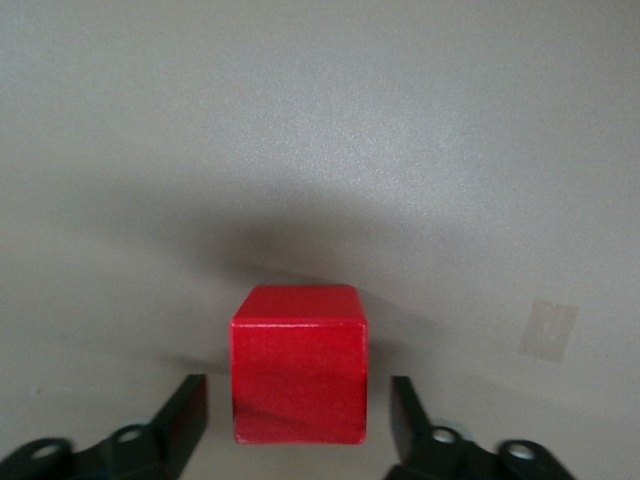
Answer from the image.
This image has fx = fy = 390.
<question>distance camera the point at (375, 299)
A: 30 centimeters
B: 19 centimeters</question>
<answer>B</answer>
<question>Which is the closer of the two, the red block at (298, 365) or the point at (4, 346)?
A: the point at (4, 346)
B: the red block at (298, 365)</question>
<answer>B</answer>
<question>Determine whether the point at (366, 448) is located at a distance greater than 10 centimeters from the camera.
A: Yes
B: No</question>
<answer>A</answer>
<question>What's the straight distance from the red block at (298, 365) over to the point at (375, 299)?
A: 4 centimeters
B: 6 centimeters</question>
<answer>B</answer>
<question>Report the depth value at the point at (205, 50).
A: 101 centimeters
B: 56 centimeters
C: 31 centimeters
D: 17 centimeters</question>
<answer>D</answer>
<question>From where this photo was taken, how far away is the point at (20, 185)?
A: 30 centimeters
B: 18 centimeters</question>
<answer>B</answer>
<question>What is the depth value of the point at (605, 339)?
A: 10 centimeters
B: 5 centimeters
C: 36 centimeters
D: 19 centimeters</question>
<answer>D</answer>
